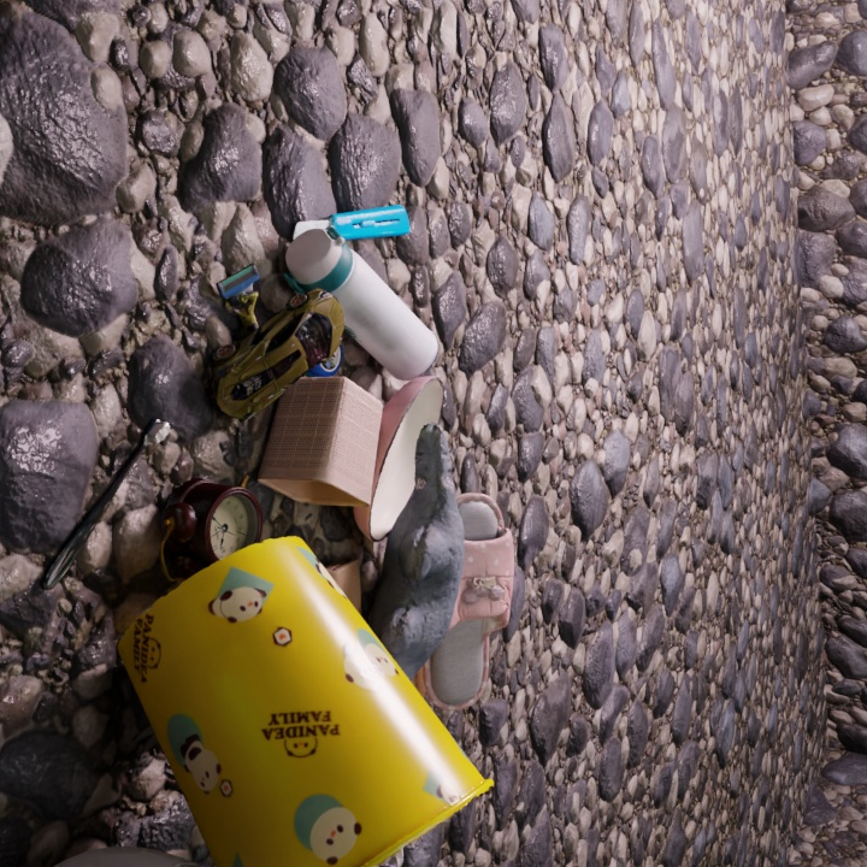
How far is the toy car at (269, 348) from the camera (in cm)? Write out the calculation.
Edge pixels: (213, 400), (342, 310)
Actual span across the line of sight ≈ 14.9 cm
Span in the image = √((342 − 213)² + (400 − 310)²) = 157 px
Focal length ≈ 1100 px
Distance = focal length × actual span / span in the image = 1100 × 14.9 / 157 = 104.4 cm
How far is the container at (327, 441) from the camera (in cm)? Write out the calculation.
Edge pixels: (320, 377), (320, 505)
Actual span across the line of sight ≈ 12.7 cm
Span in the image = 505 − 377 = 128 px
Distance = focal length × actual span / span in the image = 1100 × 12.7 / 128 = 109.1 cm
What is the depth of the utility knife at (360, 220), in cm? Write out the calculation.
Edge pixels: (293, 235), (409, 218)
Actual span across the line of sight ≈ 12.4 cm
Span in the image = √((409 − 293)² + (235 − 218)²) = 117 px
Distance = focal length × actual span / span in the image = 1100 × 12.4 / 117 = 116.6 cm
